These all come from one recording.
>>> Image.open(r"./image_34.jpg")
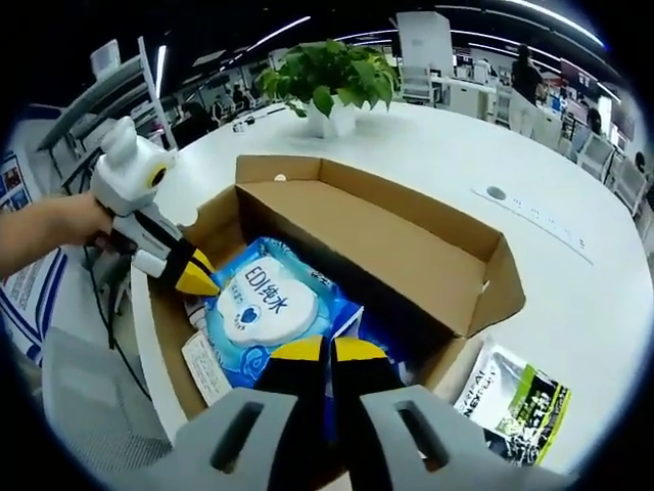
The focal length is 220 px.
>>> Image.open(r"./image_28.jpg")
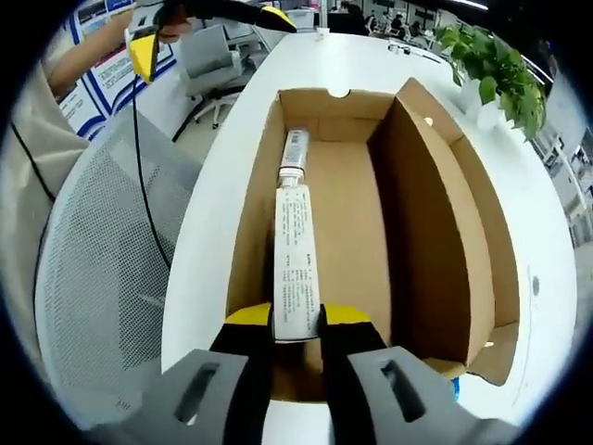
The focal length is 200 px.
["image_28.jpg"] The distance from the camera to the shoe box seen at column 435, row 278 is 12cm.
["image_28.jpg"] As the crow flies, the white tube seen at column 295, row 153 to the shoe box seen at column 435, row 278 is 20cm.
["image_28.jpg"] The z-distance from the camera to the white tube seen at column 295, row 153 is 22cm.
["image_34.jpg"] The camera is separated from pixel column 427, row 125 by 56cm.
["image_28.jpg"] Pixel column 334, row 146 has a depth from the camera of 27cm.
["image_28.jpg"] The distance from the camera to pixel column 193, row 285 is 19cm.
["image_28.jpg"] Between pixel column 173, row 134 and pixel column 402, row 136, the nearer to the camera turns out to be pixel column 402, row 136.
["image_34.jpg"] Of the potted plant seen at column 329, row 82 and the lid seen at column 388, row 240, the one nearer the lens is the lid.
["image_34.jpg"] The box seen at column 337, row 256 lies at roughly 15cm from the camera.
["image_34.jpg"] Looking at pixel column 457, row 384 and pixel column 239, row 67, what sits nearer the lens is pixel column 457, row 384.
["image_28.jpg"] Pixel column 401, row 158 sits 19cm from the camera.
